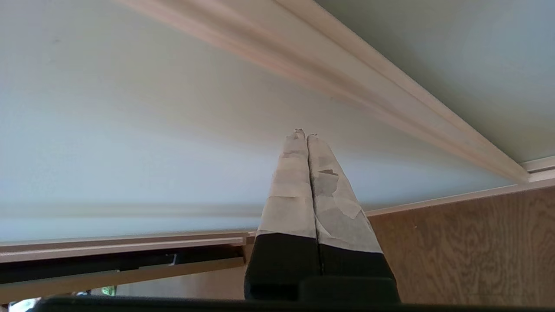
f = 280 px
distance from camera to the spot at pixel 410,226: 0.842 metres.
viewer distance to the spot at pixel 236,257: 1.333 metres.
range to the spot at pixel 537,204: 0.651 metres.
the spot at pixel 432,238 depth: 0.795 metres.
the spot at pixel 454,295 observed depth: 0.737 metres.
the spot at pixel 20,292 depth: 0.822 metres.
